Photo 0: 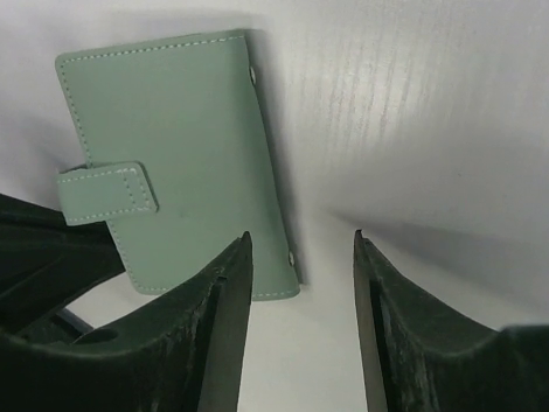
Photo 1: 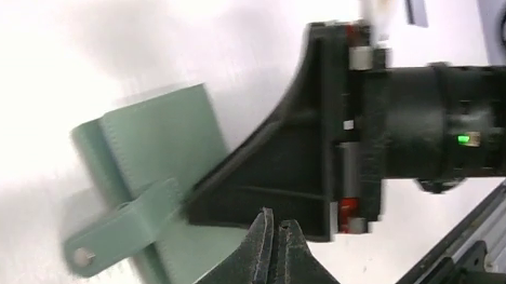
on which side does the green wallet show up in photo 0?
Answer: left
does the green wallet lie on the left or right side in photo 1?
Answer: left
